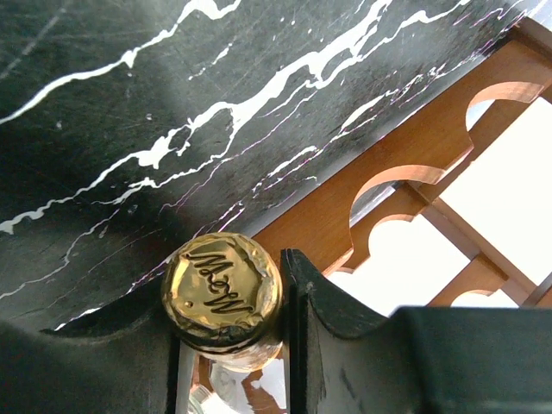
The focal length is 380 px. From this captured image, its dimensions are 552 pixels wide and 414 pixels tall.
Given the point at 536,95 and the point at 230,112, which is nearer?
the point at 230,112

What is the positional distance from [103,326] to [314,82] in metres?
0.092

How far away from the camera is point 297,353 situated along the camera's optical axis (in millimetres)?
93

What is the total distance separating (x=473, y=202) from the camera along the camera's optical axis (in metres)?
0.427

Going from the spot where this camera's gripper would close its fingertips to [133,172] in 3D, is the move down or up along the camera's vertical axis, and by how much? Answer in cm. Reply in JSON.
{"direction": "up", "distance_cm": 2.8}

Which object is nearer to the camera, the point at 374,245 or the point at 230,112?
the point at 230,112

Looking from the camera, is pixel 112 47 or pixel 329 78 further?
pixel 329 78

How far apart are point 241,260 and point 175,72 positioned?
0.050 m

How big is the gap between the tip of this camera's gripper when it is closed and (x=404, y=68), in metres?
0.108

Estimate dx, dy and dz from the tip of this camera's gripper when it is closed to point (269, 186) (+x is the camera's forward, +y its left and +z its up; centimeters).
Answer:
(1.3, -1.0, 2.8)

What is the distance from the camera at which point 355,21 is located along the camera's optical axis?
0.109m

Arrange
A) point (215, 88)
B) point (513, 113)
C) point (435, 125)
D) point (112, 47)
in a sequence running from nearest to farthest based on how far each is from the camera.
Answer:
point (112, 47) < point (215, 88) < point (435, 125) < point (513, 113)

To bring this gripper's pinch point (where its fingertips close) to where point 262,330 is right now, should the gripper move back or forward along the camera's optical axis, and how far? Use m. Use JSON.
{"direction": "back", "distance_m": 0.055}

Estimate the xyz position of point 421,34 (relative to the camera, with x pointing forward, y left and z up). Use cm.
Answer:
(15.1, -5.8, 6.9)

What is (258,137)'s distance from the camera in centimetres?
12.2

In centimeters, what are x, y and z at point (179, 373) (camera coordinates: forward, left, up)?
(9.9, 2.6, -4.5)

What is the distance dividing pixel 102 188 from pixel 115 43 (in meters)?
0.037

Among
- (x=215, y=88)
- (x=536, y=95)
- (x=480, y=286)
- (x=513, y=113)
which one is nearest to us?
(x=215, y=88)

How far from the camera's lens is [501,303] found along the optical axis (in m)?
0.403

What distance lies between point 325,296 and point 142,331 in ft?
0.144

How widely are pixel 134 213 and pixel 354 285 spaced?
0.382m

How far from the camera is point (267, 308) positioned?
3.71 inches

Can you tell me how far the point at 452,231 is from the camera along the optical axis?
41.8cm

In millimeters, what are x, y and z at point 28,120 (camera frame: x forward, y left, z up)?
(61, 42, 15)

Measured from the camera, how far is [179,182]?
4.30 inches

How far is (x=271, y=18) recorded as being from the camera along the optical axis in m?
0.084
